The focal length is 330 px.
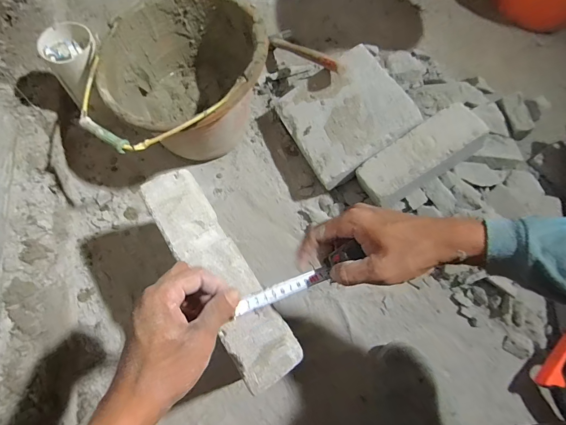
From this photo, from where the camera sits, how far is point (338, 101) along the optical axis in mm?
608

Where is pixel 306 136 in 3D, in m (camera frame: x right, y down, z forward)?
(0.042, -0.141, 0.613)

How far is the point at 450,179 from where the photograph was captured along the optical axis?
2.008 ft

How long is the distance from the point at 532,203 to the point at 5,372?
90.8 cm

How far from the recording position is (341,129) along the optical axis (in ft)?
1.95

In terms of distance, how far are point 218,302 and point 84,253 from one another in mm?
404

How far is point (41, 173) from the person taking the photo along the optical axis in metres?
0.55

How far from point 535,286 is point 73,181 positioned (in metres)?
0.70

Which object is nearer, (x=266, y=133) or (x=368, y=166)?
(x=368, y=166)

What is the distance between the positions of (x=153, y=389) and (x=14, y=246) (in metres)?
0.43

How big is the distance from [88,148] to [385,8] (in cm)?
82.3

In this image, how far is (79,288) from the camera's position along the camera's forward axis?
541mm

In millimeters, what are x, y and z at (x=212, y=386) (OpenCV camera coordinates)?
(-114, 279, 525)

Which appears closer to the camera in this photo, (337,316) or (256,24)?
(256,24)

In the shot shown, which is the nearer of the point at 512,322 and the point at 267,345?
the point at 267,345

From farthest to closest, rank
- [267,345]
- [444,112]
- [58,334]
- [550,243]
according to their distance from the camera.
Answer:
[444,112], [58,334], [267,345], [550,243]

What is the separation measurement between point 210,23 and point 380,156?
0.40 meters

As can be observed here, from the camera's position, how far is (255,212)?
63.2 cm

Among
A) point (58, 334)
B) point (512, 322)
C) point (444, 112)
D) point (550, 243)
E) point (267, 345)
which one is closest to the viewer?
point (550, 243)

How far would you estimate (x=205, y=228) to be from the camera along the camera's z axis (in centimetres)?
40.6

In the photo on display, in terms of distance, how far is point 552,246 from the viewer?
0.28m

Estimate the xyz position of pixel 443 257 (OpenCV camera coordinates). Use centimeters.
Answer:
(14.0, 4.0, 30.2)

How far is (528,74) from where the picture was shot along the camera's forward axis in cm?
94.0
